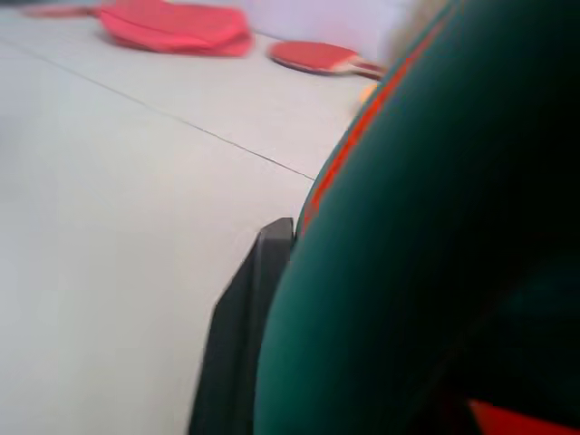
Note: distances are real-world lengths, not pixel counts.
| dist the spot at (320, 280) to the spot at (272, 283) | 1.3 centimeters |
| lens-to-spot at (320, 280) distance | 6.1 centimeters |
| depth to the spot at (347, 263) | 6.0 centimeters |
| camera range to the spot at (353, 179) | 6.2 centimeters |
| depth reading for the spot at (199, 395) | 6.3 centimeters |
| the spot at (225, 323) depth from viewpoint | 6.8 centimeters |
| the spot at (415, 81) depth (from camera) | 5.9 centimeters |
